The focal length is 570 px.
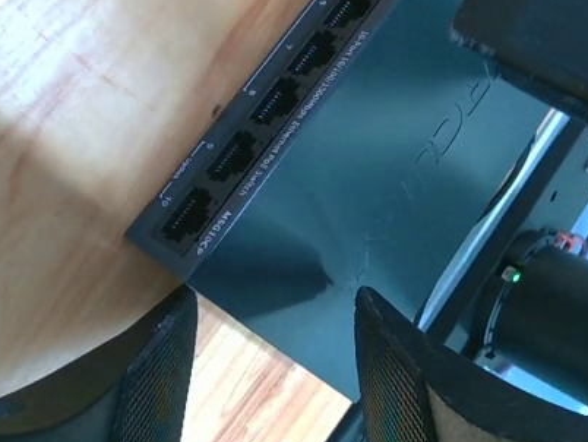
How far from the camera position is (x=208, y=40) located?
0.125 metres

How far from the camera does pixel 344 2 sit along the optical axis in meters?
0.138

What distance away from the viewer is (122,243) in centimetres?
13.0

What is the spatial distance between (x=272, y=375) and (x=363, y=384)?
7.1 centimetres

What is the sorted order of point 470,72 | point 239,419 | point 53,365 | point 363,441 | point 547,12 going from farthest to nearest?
1. point 363,441
2. point 239,419
3. point 470,72
4. point 53,365
5. point 547,12

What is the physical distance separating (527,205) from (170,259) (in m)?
0.209

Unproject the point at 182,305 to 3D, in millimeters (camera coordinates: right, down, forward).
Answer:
(-25, 19, 128)

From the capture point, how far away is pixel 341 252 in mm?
152

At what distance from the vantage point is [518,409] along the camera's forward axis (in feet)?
0.243

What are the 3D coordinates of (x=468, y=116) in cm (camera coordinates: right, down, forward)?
(5.2, -3.1, 17.1)

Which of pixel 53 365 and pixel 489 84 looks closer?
pixel 53 365

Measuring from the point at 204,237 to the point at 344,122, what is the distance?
43 mm

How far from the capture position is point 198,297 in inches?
6.08

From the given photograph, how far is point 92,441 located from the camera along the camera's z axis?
0.066 m

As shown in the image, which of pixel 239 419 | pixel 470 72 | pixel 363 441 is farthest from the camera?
pixel 363 441

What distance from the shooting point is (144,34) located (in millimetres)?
114

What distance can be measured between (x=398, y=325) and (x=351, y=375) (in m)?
0.069

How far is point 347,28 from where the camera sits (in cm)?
13.4

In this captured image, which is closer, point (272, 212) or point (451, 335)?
point (272, 212)

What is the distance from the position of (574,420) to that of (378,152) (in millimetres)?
90

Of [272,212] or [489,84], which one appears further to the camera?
[489,84]

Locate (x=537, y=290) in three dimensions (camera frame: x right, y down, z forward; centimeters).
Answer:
(11.1, 3.2, 26.2)
